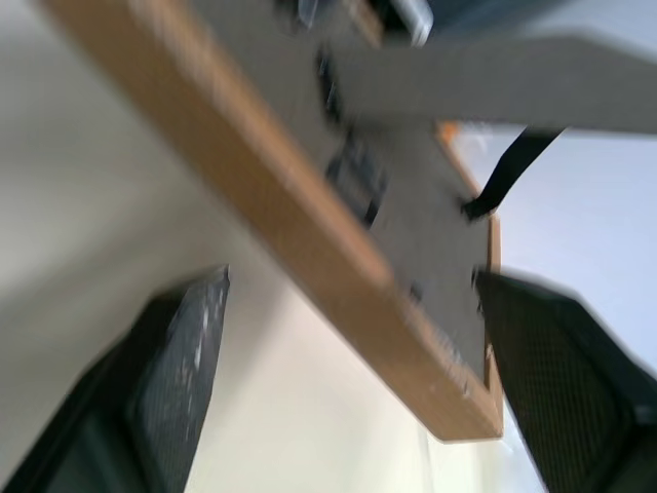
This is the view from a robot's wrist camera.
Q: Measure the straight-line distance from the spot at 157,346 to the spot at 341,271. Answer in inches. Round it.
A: Approx. 2 in.
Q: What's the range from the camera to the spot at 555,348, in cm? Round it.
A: Approx. 7 cm.
